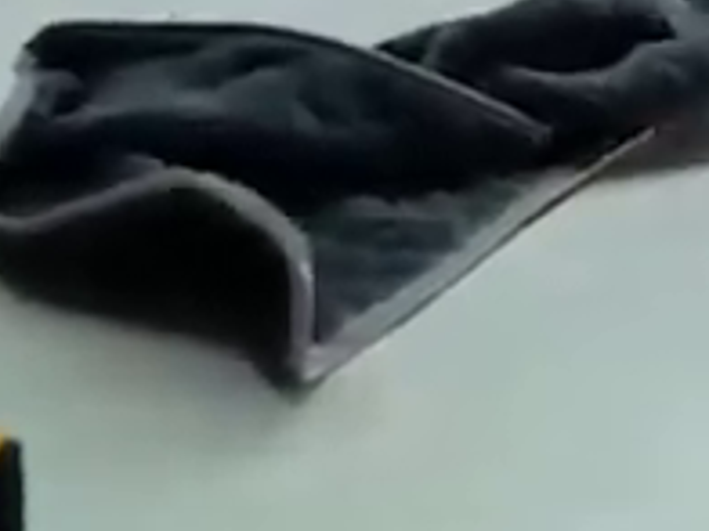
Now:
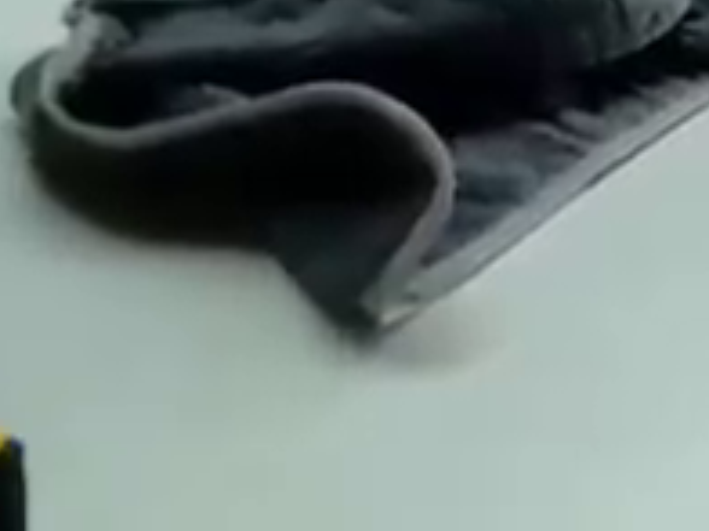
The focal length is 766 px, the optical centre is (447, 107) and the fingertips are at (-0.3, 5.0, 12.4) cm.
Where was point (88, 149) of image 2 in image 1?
[1, 233]
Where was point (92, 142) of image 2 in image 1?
[3, 228]
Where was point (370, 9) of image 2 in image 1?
[286, 82]
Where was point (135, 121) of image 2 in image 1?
[58, 195]
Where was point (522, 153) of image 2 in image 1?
[451, 200]
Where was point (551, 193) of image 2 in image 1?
[480, 237]
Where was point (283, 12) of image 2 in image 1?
[210, 80]
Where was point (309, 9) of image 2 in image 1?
[233, 79]
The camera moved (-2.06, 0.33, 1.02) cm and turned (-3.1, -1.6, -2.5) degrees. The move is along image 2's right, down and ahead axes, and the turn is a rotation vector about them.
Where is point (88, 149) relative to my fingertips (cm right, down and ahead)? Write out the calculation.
In image 1: (1, 233)
Lens distortion: too large to triangulate
Estimated depth ≈ 22.7 cm
Right of the camera ≈ -11.5 cm
Down from the camera ≈ 1.4 cm
Offset = (right, down, depth) - fingertips = (-11.5, 1.4, 22.7) - (-0.3, 5.0, 12.4) = (-11.2, -3.6, 10.3) cm
Between the fingers? no
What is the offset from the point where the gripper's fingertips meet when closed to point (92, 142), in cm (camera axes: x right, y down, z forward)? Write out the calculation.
In image 1: (3, 228)
Lens distortion: too large to triangulate
Estimated depth ≈ 22.6 cm
Right of the camera ≈ -11.3 cm
Down from the camera ≈ 1.1 cm
Offset = (right, down, depth) - fingertips = (-11.3, 1.1, 22.6) - (-0.3, 5.0, 12.4) = (-11.0, -3.9, 10.2) cm
Between the fingers? no
